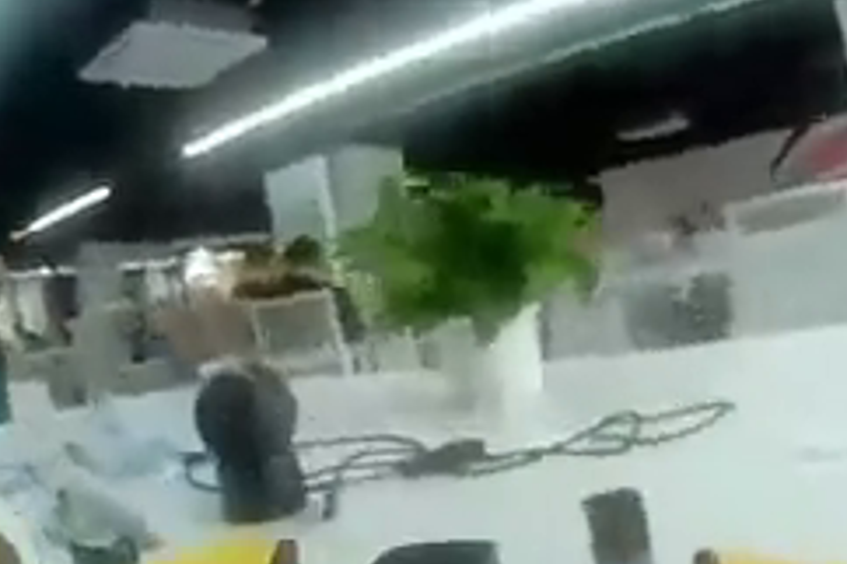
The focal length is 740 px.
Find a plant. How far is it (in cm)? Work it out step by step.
Pixel: (456, 246)
Edges: (345, 240), (594, 274)
Span in the image = √((594 − 345)² + (274 − 240)²) = 251 px
Physical span ≈ 34.1 cm
Distance = focal length × physical span ÷ span in the image = 740 × 34.1 ÷ 251 = 100.5 cm
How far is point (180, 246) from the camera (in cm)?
471.8
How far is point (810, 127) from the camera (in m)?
4.689
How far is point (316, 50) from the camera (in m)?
4.262
